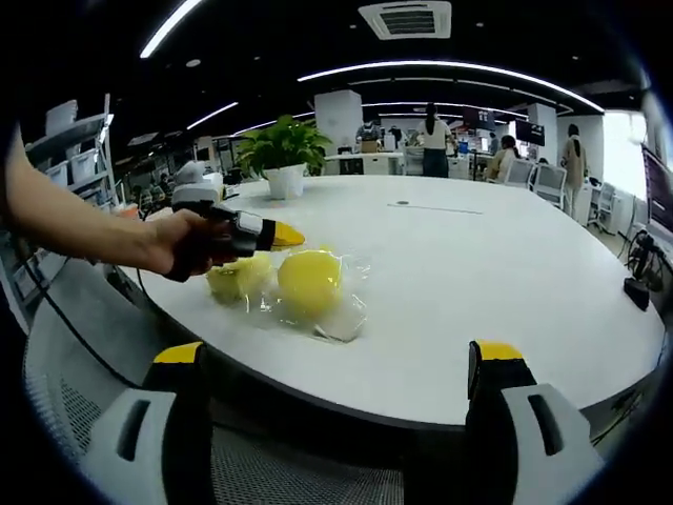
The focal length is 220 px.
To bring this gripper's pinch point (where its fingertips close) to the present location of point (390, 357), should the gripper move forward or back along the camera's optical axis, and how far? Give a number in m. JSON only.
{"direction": "forward", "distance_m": 0.068}

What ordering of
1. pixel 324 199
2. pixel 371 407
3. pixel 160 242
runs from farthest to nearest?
pixel 324 199, pixel 160 242, pixel 371 407

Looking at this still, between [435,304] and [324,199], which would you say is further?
[324,199]

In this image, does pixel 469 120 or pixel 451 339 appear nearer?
pixel 451 339

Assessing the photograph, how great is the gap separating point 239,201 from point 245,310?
2.579ft

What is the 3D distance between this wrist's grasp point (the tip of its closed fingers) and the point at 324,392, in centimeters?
8.7

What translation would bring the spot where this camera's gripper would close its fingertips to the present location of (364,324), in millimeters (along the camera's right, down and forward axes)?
(18, 32, 113)

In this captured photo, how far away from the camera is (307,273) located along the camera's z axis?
0.850ft

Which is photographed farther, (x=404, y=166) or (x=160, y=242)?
(x=404, y=166)

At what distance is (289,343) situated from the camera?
0.732 feet

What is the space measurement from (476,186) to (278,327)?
999 millimetres

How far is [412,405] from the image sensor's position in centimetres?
14.4

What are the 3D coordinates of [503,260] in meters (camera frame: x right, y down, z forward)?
(0.296, 0.023, 0.317)

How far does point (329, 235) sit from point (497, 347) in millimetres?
418

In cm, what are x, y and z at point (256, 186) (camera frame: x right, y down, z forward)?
(-50.2, -37.2, 125.1)

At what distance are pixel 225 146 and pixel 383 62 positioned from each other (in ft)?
15.021

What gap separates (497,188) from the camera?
2.682 ft

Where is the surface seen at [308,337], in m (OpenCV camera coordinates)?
(-0.033, 0.099, 0.230)

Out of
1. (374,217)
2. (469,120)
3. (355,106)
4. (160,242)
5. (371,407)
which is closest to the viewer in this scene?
(371,407)

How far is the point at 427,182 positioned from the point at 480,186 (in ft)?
0.863

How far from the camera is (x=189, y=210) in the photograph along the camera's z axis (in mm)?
214

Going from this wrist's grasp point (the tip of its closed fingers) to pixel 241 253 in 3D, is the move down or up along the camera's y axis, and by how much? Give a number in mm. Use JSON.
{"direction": "up", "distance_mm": 49}

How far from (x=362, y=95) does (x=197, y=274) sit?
6.708m

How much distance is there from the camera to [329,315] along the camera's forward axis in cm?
26.0

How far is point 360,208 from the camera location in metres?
0.627

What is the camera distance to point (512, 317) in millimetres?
204

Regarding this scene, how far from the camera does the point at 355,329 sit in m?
0.235
